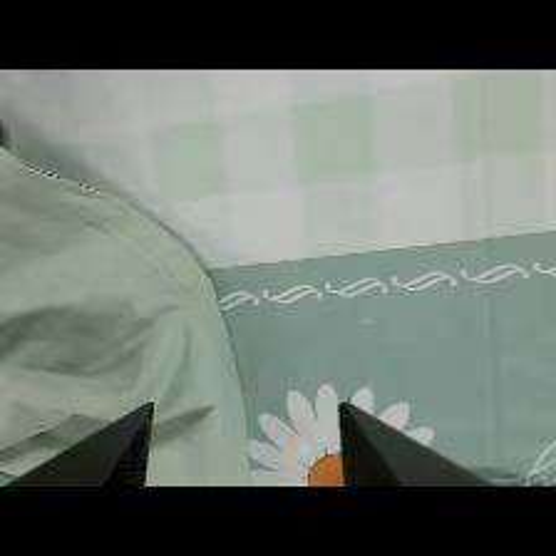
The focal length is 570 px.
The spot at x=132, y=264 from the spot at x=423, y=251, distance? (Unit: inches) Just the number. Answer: 6.3
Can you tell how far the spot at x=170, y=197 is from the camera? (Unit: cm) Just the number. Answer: 31.7
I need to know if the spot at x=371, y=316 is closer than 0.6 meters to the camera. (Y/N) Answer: Y
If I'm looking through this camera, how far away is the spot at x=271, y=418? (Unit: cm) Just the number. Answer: 33.1
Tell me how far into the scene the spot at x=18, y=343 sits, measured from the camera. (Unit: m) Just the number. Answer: 0.348
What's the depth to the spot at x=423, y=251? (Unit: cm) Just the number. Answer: 29.9
